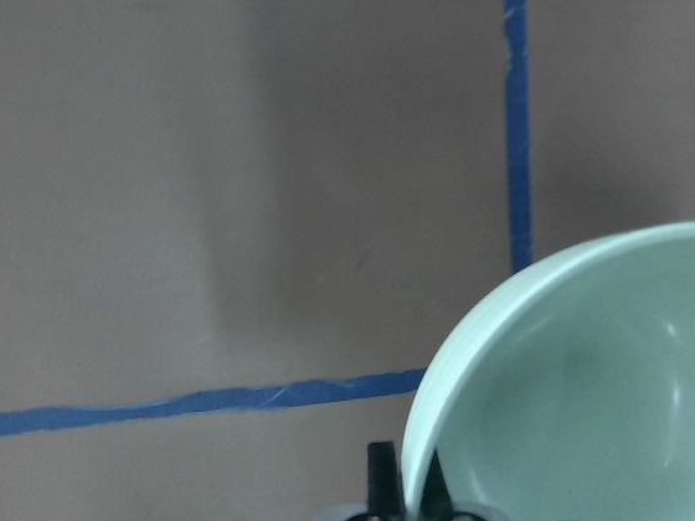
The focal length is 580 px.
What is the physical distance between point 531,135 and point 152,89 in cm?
15.5

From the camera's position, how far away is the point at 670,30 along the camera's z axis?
243 mm

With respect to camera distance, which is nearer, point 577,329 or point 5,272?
point 577,329

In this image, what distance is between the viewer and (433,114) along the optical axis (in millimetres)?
238

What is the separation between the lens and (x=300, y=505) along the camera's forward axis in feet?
0.798

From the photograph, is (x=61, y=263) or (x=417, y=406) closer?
(x=417, y=406)

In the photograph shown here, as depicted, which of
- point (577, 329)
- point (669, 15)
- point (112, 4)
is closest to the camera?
point (577, 329)

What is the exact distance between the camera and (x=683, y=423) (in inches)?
6.93

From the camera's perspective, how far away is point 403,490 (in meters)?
0.132

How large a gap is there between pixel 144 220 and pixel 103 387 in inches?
2.75

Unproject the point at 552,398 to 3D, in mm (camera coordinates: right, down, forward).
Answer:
(64, 43, 179)

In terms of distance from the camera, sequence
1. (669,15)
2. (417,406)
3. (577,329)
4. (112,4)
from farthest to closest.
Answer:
(669,15), (112,4), (577,329), (417,406)

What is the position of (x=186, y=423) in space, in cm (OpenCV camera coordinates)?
(-6.6, 6.7, 23.7)

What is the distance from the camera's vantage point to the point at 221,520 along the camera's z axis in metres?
0.241

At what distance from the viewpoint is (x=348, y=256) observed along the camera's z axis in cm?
23.9

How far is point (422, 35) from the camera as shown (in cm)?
23.5

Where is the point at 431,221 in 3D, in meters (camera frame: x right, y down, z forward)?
(0.035, -0.016, 0.241)

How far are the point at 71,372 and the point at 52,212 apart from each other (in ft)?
0.210

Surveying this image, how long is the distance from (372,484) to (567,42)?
198 mm

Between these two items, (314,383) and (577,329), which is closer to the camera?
(577,329)

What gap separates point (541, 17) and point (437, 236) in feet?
0.327

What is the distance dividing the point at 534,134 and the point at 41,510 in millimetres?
256

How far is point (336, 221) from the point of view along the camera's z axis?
23.7cm
